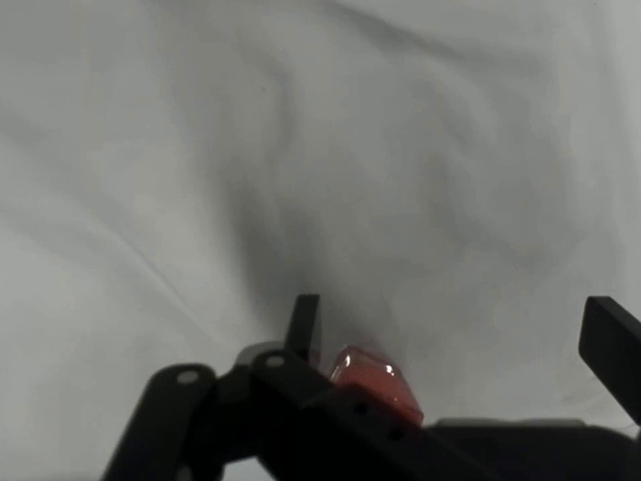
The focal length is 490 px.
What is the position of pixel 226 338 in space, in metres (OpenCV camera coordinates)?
(-0.039, 0.040, 0.205)

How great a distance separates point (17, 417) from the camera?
0.680 feet

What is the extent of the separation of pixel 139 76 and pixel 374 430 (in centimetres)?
16.3

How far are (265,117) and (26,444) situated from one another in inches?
6.45

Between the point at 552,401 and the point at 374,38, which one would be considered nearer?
the point at 374,38

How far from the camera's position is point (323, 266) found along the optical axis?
0.202m

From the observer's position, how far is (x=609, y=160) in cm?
19.9

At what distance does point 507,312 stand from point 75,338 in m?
0.178

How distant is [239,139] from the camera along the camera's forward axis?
0.195 metres

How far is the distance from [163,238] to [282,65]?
3.24 inches

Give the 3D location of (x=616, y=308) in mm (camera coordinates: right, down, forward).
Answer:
(87, 20, 137)

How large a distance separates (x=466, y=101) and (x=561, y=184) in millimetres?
54

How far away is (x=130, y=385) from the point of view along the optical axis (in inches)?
8.14

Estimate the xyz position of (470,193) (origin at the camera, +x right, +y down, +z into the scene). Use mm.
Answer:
(62, -20, 199)

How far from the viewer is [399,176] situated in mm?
198

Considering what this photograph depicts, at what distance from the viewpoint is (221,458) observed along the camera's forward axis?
0.115 meters

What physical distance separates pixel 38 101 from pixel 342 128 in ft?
0.372

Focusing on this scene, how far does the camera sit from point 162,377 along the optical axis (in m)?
0.110

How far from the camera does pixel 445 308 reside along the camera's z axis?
0.675 ft
